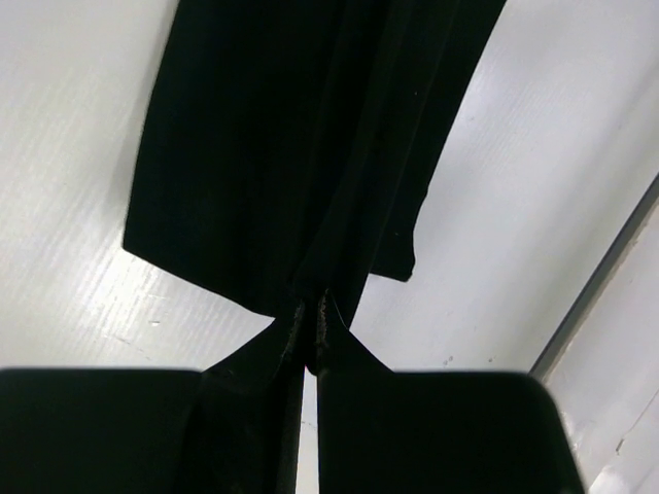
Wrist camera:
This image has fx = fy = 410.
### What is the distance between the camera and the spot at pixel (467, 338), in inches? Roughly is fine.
12 inches

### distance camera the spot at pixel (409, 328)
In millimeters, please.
293 millimeters

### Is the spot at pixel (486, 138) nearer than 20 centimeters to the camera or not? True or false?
False

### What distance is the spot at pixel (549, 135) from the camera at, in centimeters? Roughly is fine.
28 centimeters

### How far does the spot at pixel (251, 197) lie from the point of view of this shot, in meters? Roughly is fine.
0.23 meters

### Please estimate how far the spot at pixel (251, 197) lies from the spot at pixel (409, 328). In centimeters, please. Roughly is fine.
15 centimeters

